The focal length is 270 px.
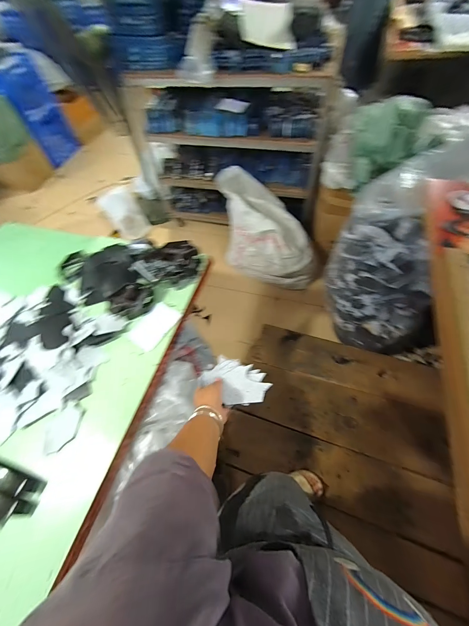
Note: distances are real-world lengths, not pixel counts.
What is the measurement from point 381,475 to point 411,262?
891 mm

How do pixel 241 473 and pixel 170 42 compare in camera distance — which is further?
pixel 170 42

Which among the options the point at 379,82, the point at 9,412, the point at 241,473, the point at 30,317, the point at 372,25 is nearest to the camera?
the point at 9,412

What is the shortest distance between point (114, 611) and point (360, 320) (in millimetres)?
1355

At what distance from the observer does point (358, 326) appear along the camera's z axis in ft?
4.38

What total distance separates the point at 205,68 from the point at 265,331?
1.30 meters

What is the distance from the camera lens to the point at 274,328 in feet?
4.94

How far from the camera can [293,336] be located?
4.946 feet

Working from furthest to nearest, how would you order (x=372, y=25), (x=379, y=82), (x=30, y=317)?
(x=379, y=82)
(x=372, y=25)
(x=30, y=317)

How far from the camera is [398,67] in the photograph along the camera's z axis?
1.94 meters

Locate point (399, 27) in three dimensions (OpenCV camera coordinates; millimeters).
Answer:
(784, -1360, 1292)

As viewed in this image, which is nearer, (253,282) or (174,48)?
(174,48)

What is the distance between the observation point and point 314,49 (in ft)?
3.87

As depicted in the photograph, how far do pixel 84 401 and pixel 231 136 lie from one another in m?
1.50

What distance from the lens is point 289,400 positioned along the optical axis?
1364mm

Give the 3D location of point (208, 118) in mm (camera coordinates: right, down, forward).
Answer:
(-147, -1087, 1517)

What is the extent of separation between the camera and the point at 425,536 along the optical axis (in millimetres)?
1032

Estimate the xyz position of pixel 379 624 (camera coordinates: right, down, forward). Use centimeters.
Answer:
(8.9, 19.1, 16.6)

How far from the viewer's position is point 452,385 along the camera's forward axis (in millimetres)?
455

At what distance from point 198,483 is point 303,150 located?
1.70m

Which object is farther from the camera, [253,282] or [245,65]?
[253,282]

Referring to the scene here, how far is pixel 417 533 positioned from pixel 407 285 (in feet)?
3.15

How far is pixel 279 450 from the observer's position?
48.27 inches
